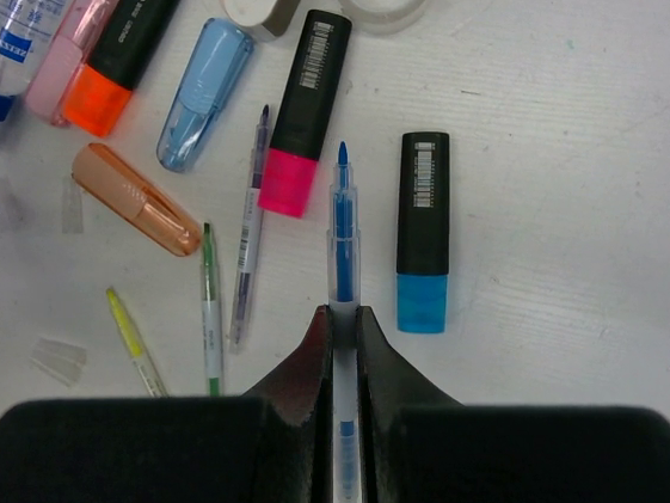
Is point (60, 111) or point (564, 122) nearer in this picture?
point (564, 122)

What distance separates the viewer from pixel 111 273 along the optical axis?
0.965 feet

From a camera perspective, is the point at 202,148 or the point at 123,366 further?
the point at 123,366

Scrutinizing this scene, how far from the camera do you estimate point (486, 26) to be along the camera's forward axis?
231mm

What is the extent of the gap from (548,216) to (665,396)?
118 millimetres

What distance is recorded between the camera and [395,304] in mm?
265

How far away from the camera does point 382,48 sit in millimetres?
242

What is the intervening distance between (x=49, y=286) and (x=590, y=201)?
32.5 cm

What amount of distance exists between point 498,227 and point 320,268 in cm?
10.0

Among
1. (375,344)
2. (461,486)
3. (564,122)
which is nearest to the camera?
(461,486)

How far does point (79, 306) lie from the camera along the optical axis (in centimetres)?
30.3

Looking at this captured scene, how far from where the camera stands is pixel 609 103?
0.227 metres

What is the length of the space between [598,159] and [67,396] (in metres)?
0.353

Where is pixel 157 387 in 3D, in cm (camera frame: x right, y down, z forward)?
(-11.3, 8.6, 30.1)

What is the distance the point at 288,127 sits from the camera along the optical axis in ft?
0.796

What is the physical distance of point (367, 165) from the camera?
10.00 inches

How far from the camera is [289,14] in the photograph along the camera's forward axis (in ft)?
0.793

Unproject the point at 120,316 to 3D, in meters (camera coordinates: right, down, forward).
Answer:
(-0.132, 0.040, 0.293)

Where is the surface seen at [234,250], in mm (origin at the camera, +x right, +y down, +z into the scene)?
(-58, -1, 277)

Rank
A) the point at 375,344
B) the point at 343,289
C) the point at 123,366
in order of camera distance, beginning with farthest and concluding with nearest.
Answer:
the point at 123,366 > the point at 343,289 > the point at 375,344

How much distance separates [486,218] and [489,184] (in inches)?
0.70

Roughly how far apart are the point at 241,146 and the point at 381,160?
7.9 cm
